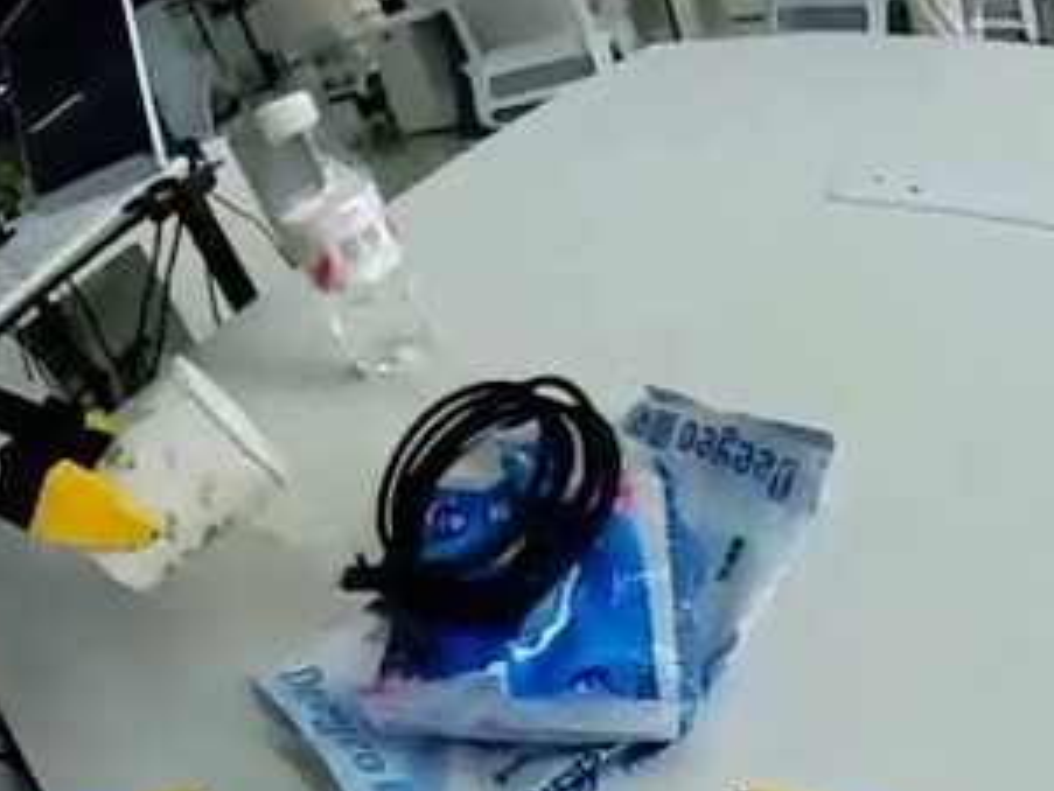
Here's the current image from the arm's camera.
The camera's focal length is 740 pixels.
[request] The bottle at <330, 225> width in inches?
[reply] 2.5 inches
